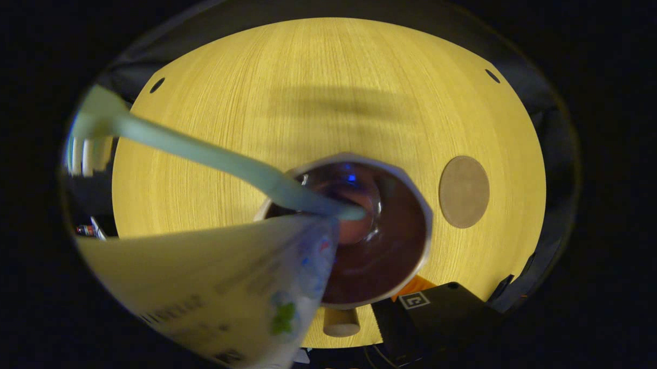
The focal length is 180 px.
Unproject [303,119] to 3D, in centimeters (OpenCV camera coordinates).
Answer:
(-3.7, -11.2, 24.5)

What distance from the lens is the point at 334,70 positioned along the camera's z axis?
246 millimetres

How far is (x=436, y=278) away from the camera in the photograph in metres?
0.230

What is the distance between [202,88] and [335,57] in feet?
0.947

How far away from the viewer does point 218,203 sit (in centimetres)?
23.3

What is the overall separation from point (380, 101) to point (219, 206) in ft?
1.049

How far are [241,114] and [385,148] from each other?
0.784 ft

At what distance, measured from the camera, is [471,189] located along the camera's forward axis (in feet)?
0.770

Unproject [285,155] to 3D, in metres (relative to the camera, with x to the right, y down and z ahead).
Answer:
(-0.062, -0.047, 0.243)

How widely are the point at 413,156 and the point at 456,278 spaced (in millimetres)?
298

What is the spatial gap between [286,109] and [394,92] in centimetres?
18.2

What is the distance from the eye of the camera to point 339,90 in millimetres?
244

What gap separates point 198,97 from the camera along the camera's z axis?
0.239 meters

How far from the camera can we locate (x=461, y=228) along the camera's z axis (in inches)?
9.25

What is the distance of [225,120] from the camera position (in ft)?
0.782

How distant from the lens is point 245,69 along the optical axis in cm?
24.3

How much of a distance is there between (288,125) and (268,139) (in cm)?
3.9

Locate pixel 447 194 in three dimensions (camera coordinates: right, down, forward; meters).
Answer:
(0.198, 0.018, 0.236)
